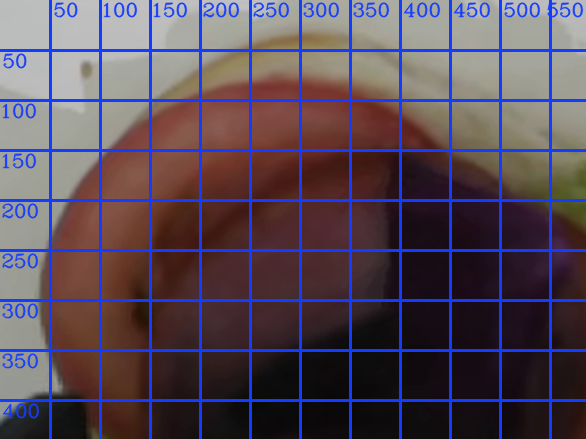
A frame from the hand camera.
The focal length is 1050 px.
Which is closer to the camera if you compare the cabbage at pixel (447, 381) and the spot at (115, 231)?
the cabbage at pixel (447, 381)

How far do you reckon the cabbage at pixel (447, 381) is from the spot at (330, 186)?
approx. 2.9cm

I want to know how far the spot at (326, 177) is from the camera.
approx. 13.5cm

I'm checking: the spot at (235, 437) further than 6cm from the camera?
yes

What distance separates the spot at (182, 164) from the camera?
approx. 14.5cm

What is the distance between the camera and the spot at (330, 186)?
approx. 13.3cm

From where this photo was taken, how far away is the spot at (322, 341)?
approx. 13.5cm

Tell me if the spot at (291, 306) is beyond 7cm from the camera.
yes

